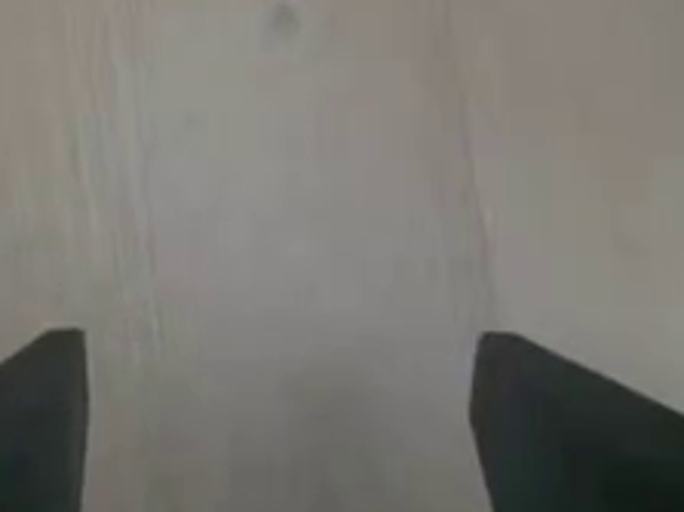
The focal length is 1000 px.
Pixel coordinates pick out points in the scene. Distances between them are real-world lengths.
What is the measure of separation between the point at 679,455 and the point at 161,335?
0.071 metres

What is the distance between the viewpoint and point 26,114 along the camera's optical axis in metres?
0.132

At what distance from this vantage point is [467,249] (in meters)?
0.146

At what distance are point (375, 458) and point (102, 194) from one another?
0.051 m

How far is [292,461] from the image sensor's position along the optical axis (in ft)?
0.437

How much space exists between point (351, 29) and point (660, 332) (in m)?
0.062

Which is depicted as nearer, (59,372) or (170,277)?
(59,372)

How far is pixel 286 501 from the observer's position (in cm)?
13.2

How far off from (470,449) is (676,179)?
2.05 inches

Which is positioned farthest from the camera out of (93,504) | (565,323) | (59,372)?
(565,323)

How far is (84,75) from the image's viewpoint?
5.34 inches

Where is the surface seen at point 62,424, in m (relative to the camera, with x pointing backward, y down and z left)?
(-0.084, 0.015, 0.024)

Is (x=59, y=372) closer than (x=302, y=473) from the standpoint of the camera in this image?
Yes

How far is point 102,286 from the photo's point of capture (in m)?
0.131

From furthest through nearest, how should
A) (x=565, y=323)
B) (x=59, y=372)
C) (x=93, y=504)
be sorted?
(x=565, y=323) → (x=93, y=504) → (x=59, y=372)

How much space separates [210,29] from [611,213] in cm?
6.4

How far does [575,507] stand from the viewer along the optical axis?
0.296 ft

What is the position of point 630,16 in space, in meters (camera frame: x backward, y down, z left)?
(-0.159, -0.037, -0.044)

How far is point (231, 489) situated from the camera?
131mm

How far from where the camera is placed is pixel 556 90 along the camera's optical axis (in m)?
0.154

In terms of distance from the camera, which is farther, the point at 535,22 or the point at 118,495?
the point at 535,22

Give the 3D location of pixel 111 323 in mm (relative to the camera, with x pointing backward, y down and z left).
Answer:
(-130, 9, 31)
